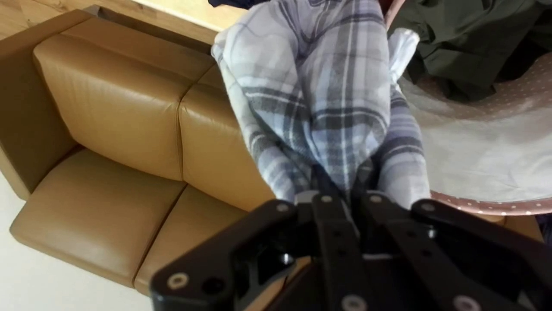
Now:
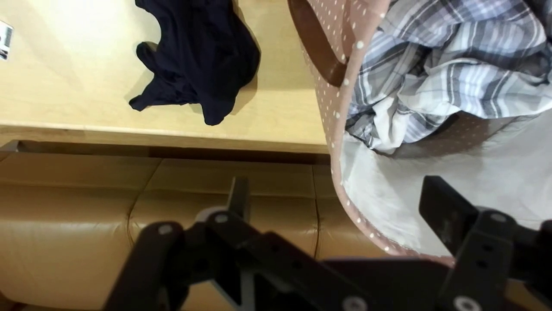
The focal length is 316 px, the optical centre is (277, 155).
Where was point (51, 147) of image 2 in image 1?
[126, 20]
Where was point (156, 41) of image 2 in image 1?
out of view
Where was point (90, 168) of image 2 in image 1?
[156, 49]
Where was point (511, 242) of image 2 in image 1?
on the gripper
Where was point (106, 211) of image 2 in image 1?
[163, 90]
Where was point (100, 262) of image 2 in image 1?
[149, 132]
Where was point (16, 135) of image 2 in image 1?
[98, 0]
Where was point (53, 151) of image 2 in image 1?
[126, 24]
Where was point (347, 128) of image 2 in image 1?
hidden
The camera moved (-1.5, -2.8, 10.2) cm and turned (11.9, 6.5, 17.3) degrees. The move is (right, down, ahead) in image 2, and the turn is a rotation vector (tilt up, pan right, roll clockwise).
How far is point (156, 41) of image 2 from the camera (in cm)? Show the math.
Match in image 1: out of view, so can't triangulate
Estimated depth ~ 67.0 cm
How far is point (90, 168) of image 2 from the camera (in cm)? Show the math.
Match in image 1: (156, 49)
Lens distortion: small
Without the rotation = (156, 49) rotated by (-11.9, -6.5, -17.3) degrees = (101, 160)
Parallax in x = 101 - 90 = 11 px
Pixels from centre = 101 - 277 = -176 px
Depth = (focal length * move right - pixels from centre * move ahead) / parallax = (316 * (-1.5) - (-176) * 10.2) / 11 = (-474 - (-1795.2)) / 11 = 1321.2 / 11 = 120.1 cm
